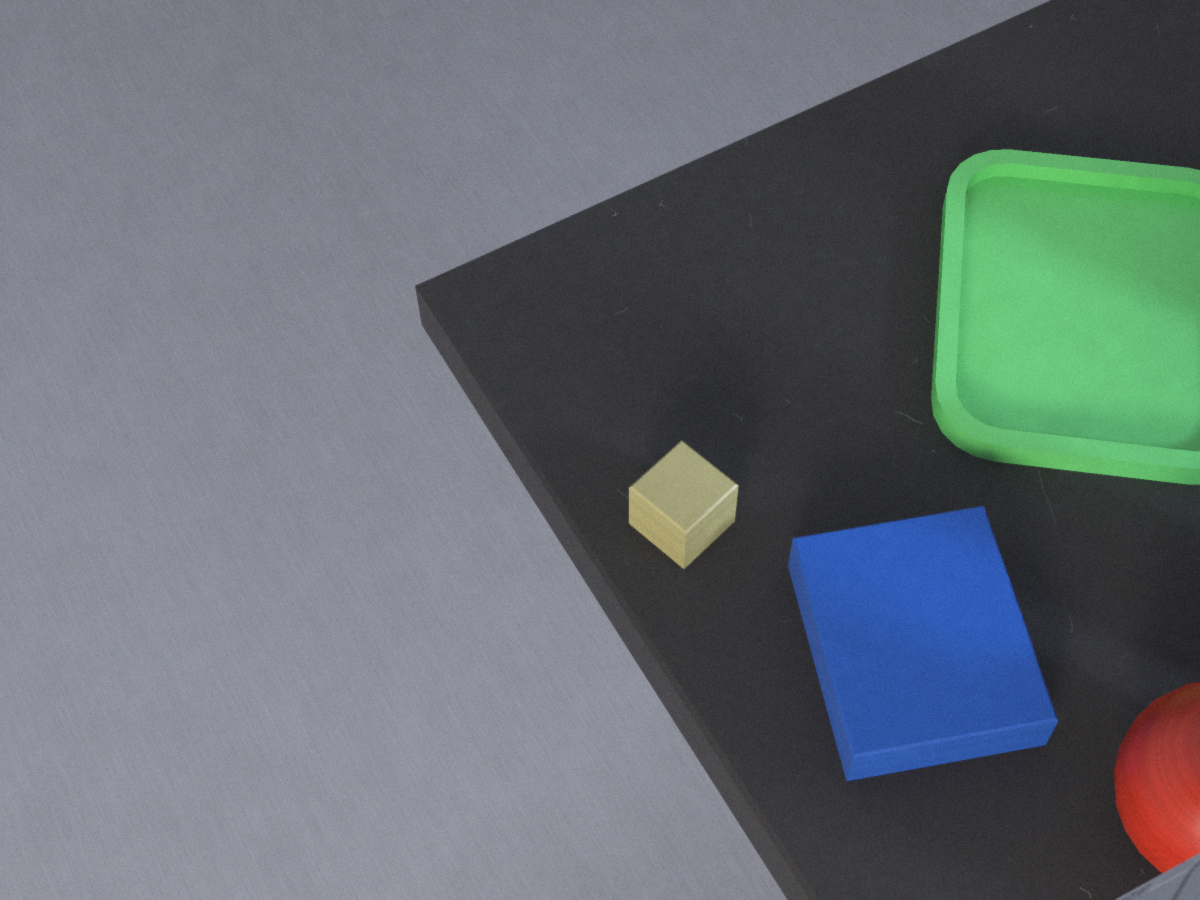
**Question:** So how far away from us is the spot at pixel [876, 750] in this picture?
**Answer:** It's 54.5 cm away.

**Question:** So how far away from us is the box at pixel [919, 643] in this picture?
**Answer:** It's 56.4 cm away.

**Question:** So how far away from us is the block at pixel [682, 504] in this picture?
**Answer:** It's 58.7 cm away.

